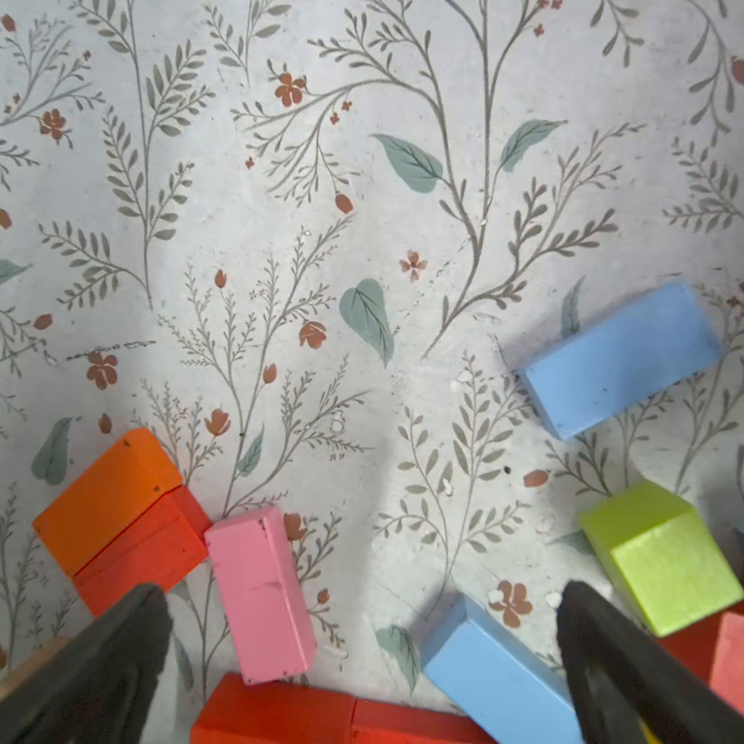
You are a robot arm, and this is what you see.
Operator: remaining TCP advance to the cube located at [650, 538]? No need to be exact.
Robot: 0.03 meters
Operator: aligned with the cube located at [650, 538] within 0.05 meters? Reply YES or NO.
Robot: NO
